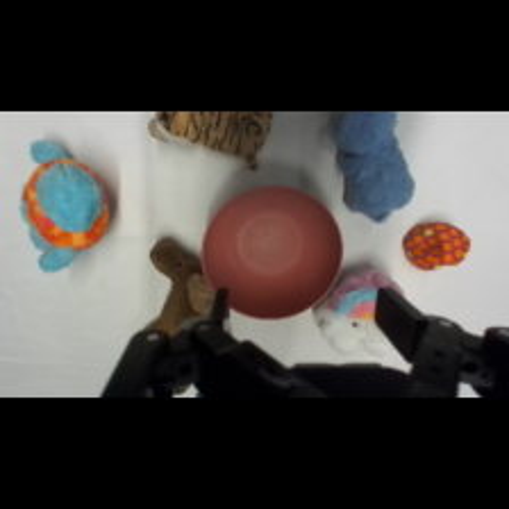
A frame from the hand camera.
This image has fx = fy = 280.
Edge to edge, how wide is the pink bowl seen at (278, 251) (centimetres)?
~17.6 centimetres.
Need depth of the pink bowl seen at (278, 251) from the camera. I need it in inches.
~15.7 inches.
